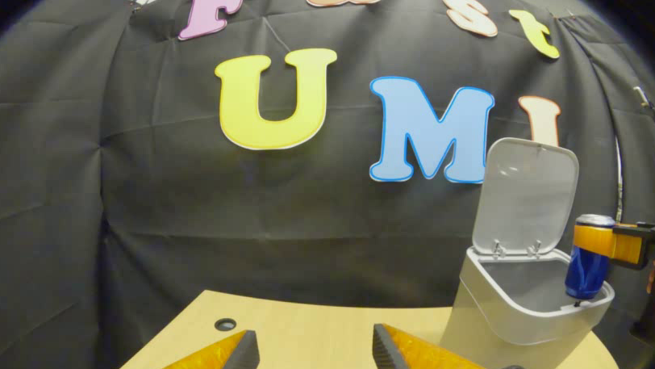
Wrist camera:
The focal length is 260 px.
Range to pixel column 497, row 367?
184 mm
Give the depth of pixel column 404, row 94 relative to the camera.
672 mm
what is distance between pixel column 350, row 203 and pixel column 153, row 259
737 mm
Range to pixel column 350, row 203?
705 mm
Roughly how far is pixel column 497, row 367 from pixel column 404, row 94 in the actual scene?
720 mm
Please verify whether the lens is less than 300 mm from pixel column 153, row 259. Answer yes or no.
no
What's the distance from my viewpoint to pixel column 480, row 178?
679 mm
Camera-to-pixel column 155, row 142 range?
710 mm
